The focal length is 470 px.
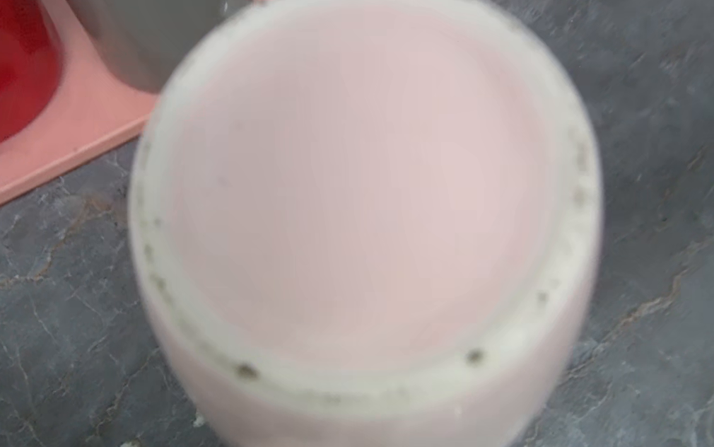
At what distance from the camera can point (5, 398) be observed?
164mm

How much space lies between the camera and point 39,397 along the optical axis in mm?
165

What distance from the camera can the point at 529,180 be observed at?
5.2 cm

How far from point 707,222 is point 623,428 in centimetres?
9.3

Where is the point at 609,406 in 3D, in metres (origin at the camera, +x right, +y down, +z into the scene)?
(0.092, 0.064, 0.181)

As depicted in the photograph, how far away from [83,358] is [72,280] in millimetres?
32

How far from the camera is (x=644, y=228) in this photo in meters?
0.212

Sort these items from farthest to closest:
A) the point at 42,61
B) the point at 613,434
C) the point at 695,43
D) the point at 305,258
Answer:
the point at 695,43 > the point at 42,61 > the point at 613,434 > the point at 305,258

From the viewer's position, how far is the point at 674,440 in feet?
0.583

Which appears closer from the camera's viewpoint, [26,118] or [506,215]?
[506,215]

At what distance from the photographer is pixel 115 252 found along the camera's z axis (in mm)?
190

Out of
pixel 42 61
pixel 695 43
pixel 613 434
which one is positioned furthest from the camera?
pixel 695 43

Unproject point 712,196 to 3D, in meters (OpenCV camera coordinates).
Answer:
(0.150, -0.009, 0.220)

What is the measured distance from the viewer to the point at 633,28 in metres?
0.255

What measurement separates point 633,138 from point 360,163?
0.215 m

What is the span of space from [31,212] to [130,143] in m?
0.051

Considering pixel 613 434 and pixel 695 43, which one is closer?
pixel 613 434

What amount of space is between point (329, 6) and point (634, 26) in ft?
0.809

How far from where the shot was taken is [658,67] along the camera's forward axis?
246 millimetres

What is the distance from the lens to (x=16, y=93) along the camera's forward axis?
0.632 feet

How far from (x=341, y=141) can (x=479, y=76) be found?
18mm

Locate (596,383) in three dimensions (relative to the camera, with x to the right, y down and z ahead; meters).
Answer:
(0.089, 0.057, 0.184)

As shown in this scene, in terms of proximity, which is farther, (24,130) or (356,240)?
(24,130)
